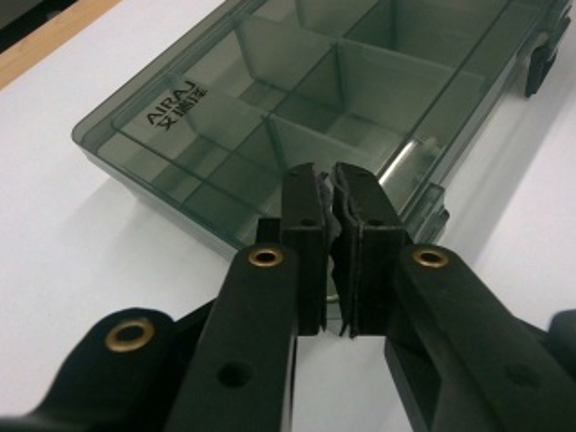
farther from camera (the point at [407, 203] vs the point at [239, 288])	point at [407, 203]
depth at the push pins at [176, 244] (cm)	No push pins visible
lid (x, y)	[322, 87]
